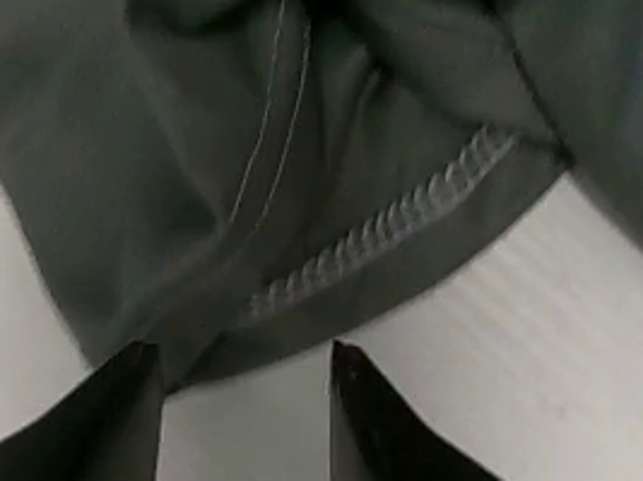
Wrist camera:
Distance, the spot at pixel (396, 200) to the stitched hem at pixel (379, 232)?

0.6 cm

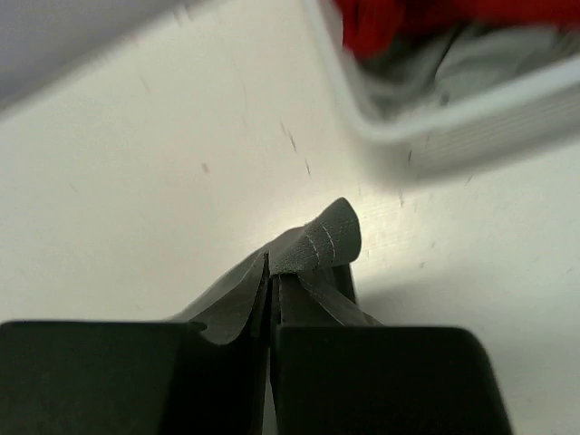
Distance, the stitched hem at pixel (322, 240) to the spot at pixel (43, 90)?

57.7 cm

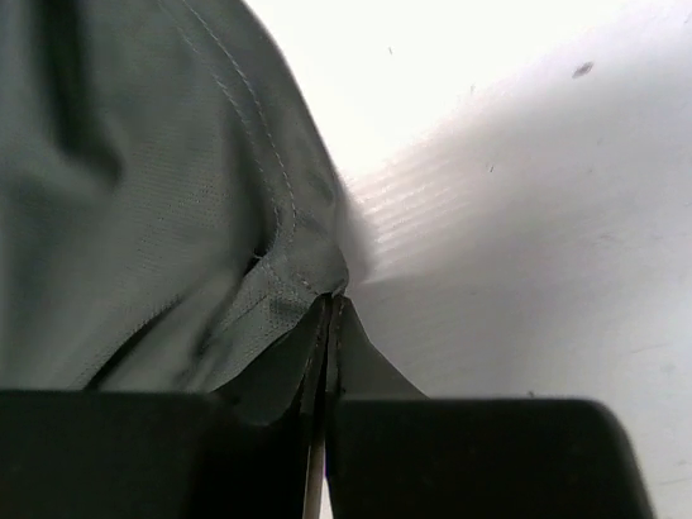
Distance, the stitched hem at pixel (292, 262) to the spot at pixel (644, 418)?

12.2 cm

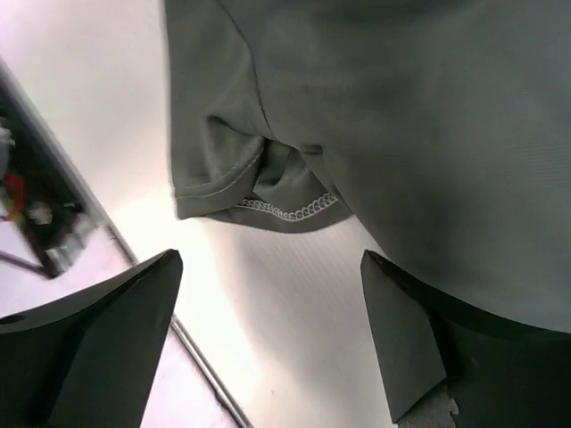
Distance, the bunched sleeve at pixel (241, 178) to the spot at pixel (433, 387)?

13.2 cm

